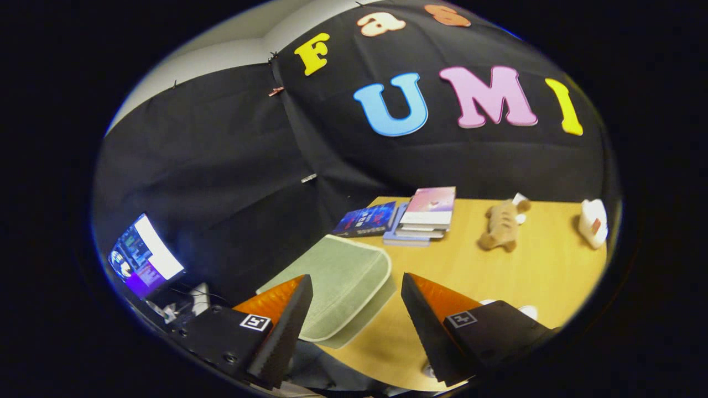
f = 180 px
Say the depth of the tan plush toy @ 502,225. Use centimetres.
41.4 centimetres.

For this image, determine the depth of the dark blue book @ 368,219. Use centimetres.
73.5 centimetres.

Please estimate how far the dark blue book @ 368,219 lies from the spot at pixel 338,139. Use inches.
24.7 inches.

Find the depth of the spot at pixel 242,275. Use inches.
30.4 inches.

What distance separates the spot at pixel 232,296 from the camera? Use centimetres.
68.5 centimetres.

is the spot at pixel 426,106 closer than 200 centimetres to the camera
Yes.

